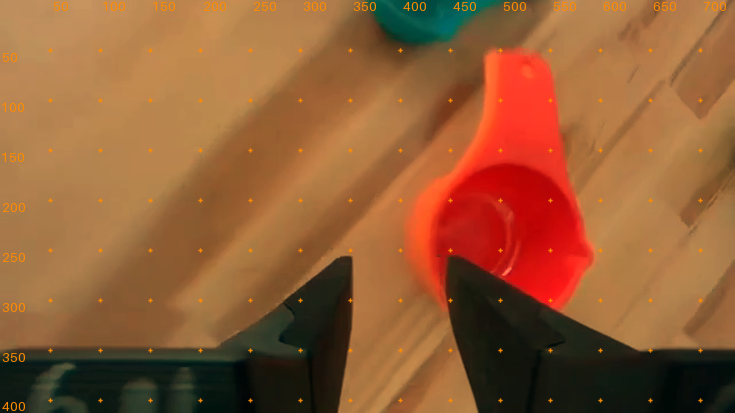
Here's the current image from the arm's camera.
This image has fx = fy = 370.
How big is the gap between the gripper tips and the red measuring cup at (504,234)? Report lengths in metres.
0.13m
